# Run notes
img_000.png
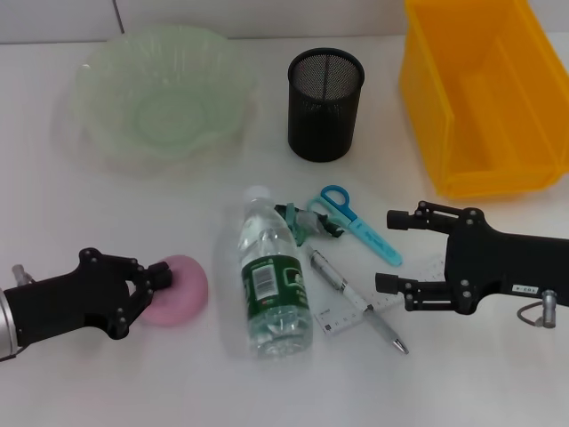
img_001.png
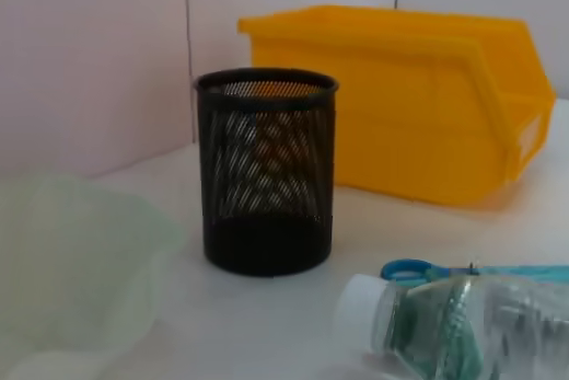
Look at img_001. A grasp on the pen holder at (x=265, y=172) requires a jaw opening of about 7.6 cm.
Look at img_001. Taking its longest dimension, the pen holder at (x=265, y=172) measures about 13.0 cm.
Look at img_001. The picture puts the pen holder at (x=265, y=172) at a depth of 36.1 cm.
